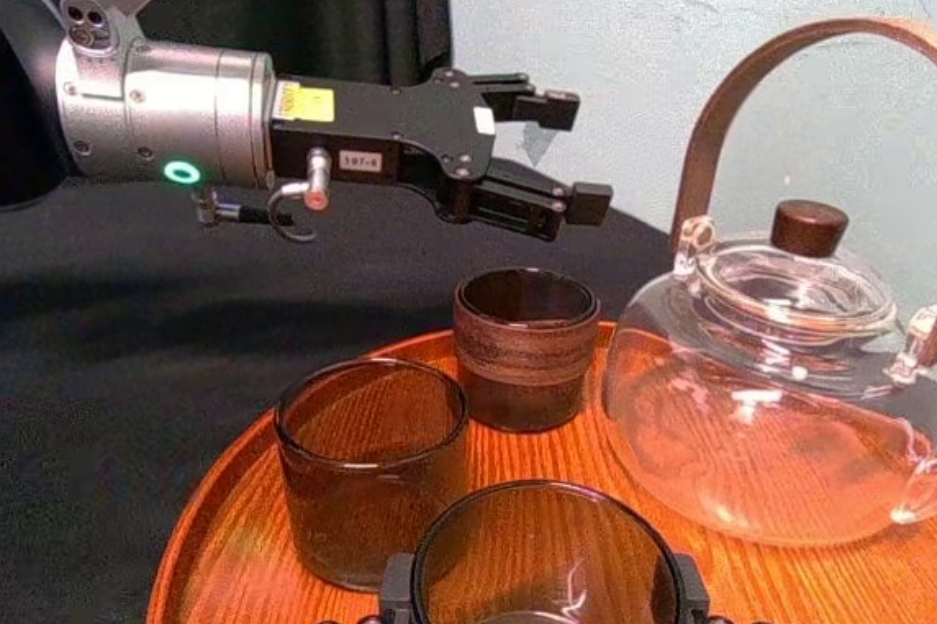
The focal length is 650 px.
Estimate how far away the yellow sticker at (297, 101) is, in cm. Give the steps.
Real span ≈ 2.5 cm
Opposite edges: (276, 100), (335, 105)
Span in pixels = √((335 - 276)² + (105 - 100)²) = 59 px
Depth = focal length × real span / span in pixels = 650 × 2.5 / 59 = 27.5 cm
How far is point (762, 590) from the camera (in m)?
0.243
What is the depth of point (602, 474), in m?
0.297
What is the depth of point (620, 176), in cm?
67.0
